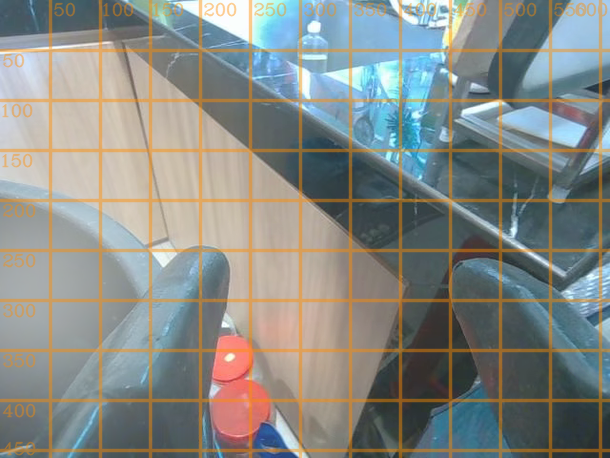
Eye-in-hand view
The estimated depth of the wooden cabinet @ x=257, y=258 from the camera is 71.5cm.
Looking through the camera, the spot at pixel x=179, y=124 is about 85.5cm away.
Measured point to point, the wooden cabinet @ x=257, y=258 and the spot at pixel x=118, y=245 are 53.5cm apart.
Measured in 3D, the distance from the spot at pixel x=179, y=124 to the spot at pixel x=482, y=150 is 69.6cm.
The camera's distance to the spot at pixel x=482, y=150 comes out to 33.9cm.
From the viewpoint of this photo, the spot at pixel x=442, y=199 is 28.7cm away.
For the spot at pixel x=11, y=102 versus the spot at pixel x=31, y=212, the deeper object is the spot at pixel x=11, y=102.
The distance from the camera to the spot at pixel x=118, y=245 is 18.2cm.
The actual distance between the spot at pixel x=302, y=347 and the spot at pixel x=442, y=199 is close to 48.3cm.
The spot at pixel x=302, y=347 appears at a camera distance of 69.6cm.
